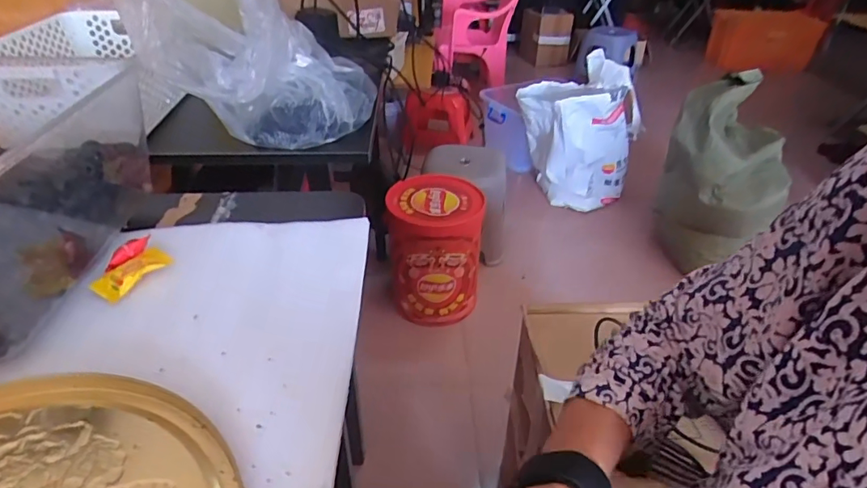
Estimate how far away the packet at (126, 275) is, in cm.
44.1
